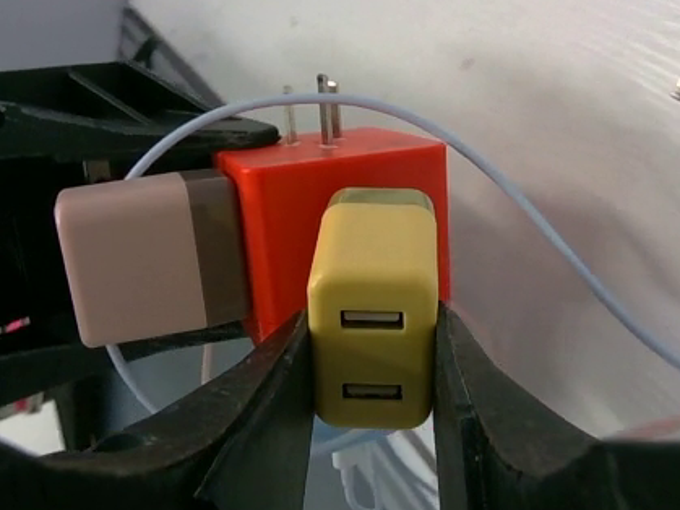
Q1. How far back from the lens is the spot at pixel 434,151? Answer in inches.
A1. 6.6 in

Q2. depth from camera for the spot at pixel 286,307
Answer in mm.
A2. 167 mm

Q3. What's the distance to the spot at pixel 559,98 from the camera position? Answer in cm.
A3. 22.4 cm

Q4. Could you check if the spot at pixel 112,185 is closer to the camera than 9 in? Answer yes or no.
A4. Yes

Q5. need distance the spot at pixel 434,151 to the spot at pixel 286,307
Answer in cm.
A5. 5.6 cm

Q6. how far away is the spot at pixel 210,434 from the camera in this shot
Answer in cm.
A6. 7.8 cm

